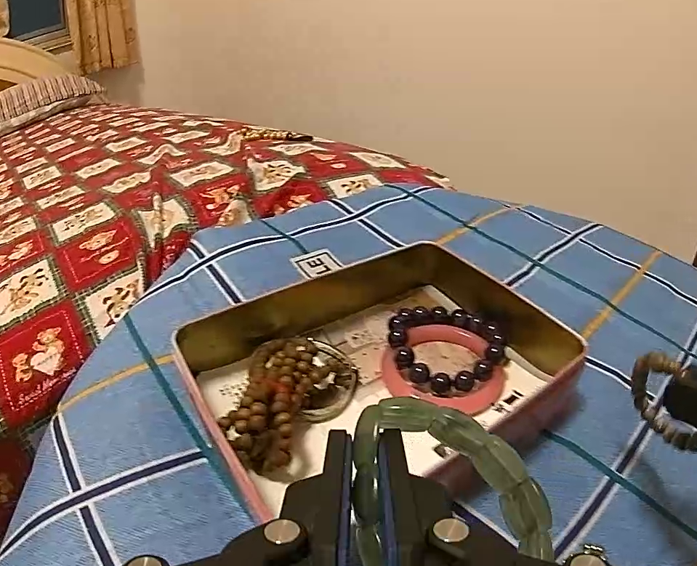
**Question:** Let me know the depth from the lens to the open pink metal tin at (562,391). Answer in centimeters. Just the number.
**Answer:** 23

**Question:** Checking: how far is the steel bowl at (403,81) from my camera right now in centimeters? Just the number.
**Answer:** No steel bowl in view

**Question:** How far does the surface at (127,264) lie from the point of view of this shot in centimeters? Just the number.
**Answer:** 39

